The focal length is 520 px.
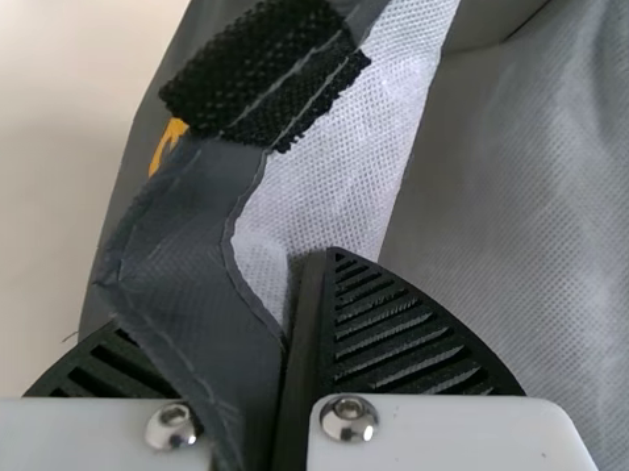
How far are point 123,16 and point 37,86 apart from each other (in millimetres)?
125

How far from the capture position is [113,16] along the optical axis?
559 mm

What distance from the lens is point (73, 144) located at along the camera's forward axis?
19.80 inches

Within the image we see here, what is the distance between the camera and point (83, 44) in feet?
1.77

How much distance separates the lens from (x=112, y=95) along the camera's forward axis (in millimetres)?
531

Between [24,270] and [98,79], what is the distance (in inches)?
8.26

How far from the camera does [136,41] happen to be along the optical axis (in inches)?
21.97

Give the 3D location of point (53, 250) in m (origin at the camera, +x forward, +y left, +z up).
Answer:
(0.465, 0.234, -0.013)

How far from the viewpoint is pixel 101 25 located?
21.74 inches

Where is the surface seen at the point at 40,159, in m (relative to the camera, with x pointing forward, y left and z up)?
(0.488, 0.259, 0.072)

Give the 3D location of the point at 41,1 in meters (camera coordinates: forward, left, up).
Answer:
(0.539, 0.289, 0.247)

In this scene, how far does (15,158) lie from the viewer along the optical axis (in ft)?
1.58

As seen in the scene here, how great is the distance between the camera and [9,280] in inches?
17.58

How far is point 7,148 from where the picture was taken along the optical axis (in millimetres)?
483
